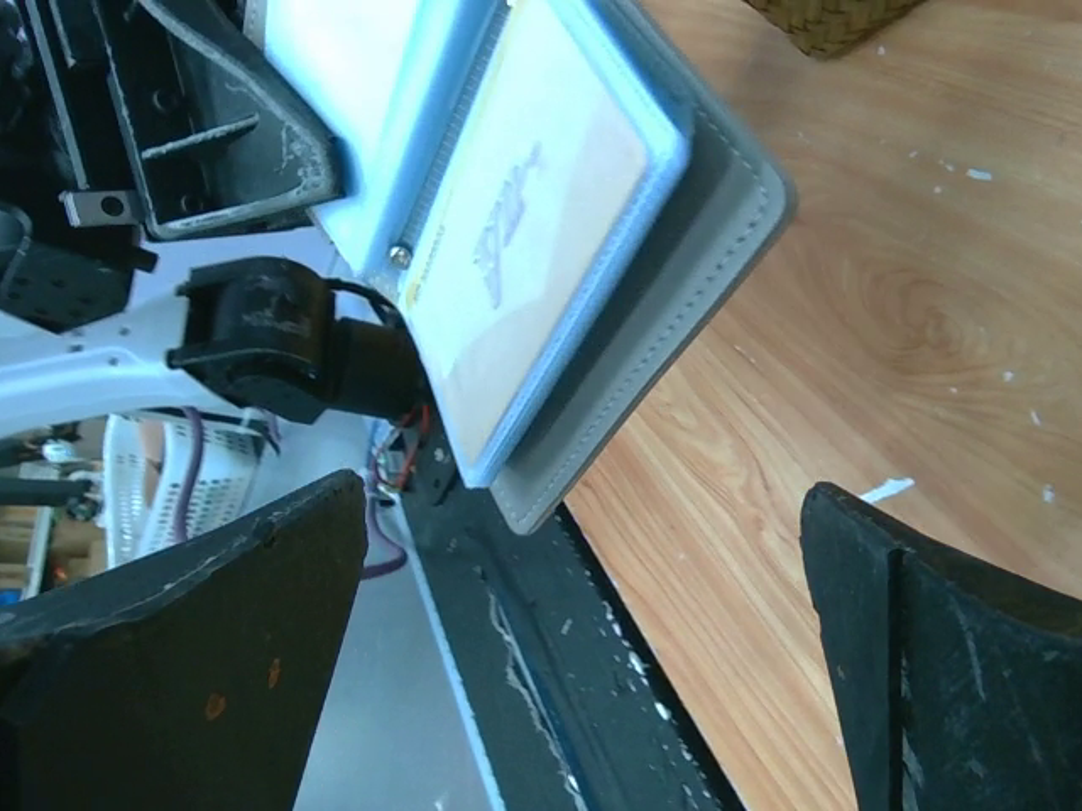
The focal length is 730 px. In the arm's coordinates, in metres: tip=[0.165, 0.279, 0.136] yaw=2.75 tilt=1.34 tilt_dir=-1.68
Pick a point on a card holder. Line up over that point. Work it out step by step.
Card holder: pixel (695, 254)
Going straight down, the gripper lands at: (582, 489)
Gap right in the picture ≈ 0.046 m
Gap up in the picture ≈ 0.030 m
Picture right, in the arm's axes = (cos(yaw), sin(yaw)) = (cos(2.75), sin(2.75)) = (-0.924, 0.382)
Picture up, in the arm's axes = (-sin(yaw), cos(yaw)) = (-0.382, -0.924)
Move = gap right × picture right + gap up × picture up = 0.046 × (-0.924, 0.382) + 0.030 × (-0.382, -0.924) = (-0.054, -0.010) m
Target = tip + move = (0.165, 0.279) + (-0.054, -0.010) = (0.111, 0.269) m
Distance to move = √((-0.054)² + (-0.010)²) = 0.055 m
Already lined up (within 0.02 m)? 0.055 ≥ 0.02, so no
